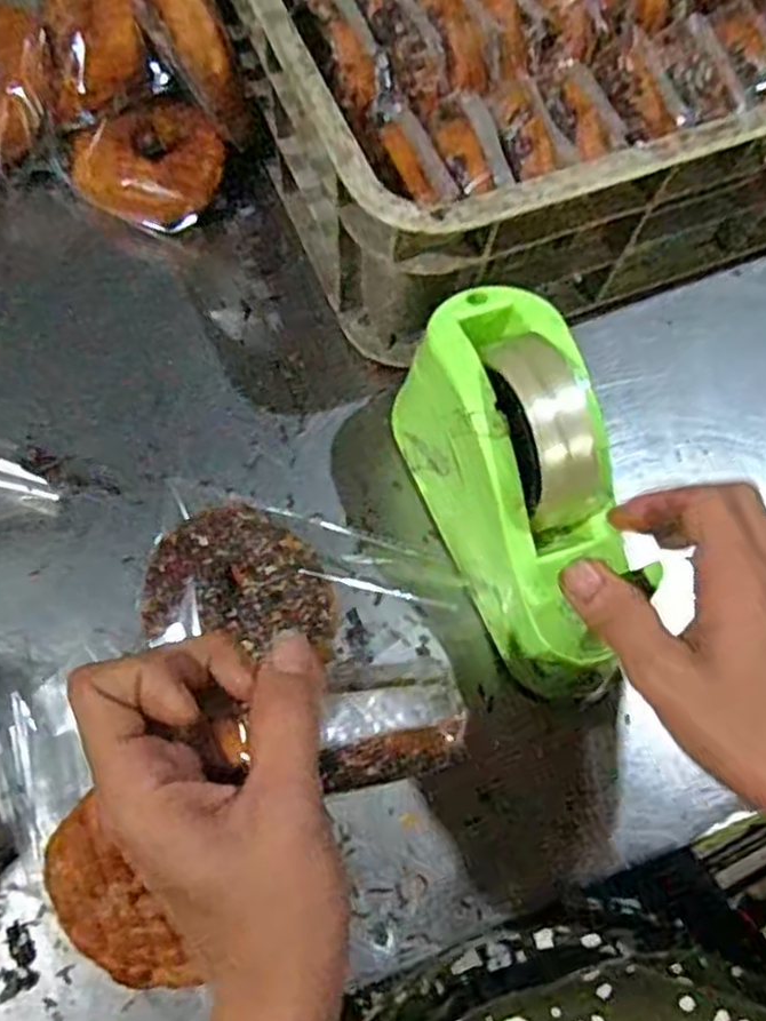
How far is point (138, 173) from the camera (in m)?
0.543
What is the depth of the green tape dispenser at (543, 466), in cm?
43.7
